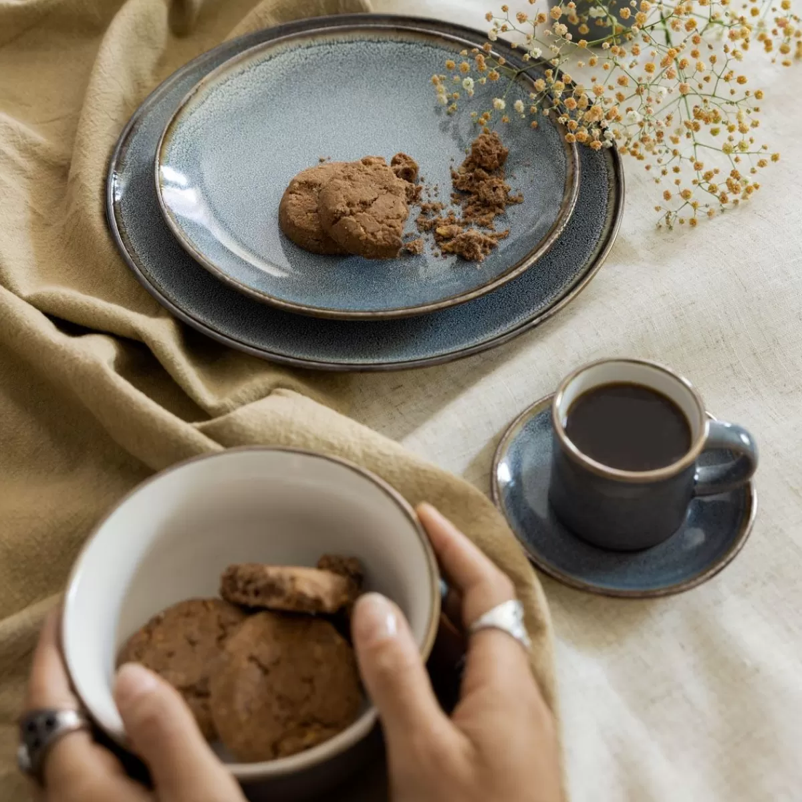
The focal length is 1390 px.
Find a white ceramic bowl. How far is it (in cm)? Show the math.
Position in the image: (232, 530)
Edges: (65, 601), (414, 521)
Apparent size = √((414 − 65)² + (601 − 521)²) = 358 px
Physical size ≈ 14.8 cm
Depth = focal length × physical size / apparent size = 1390 × 14.8 / 358 = 57.5 cm
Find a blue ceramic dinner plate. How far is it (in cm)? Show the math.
Position in the image: (343, 335)
Edges: (107, 215), (584, 283)
Apparent size = √((584 − 107)² + (283 − 215)²) = 482 px
Physical size ≈ 24.5 cm
Depth = focal length × physical size / apparent size = 1390 × 24.5 / 482 = 70.7 cm
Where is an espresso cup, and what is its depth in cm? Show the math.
Position in the image: (640, 492)
Edges: (549, 496), (744, 429)
Apparent size = √((744 − 549)² + (496 − 429)²) = 206 px
Physical size ≈ 8.8 cm
Depth = focal length × physical size / apparent size = 1390 × 8.8 / 206 = 59.4 cm
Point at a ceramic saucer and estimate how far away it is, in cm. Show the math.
Position in the image: (592, 561)
Edges: (490, 480), (729, 561)
Apparent size = √((729 − 490)² + (561 − 480)²) = 252 px
Physical size ≈ 11.1 cm
Depth = focal length × physical size / apparent size = 1390 × 11.1 / 252 = 61.2 cm
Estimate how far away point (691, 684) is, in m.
0.588
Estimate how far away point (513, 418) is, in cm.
66.5
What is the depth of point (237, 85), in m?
0.805
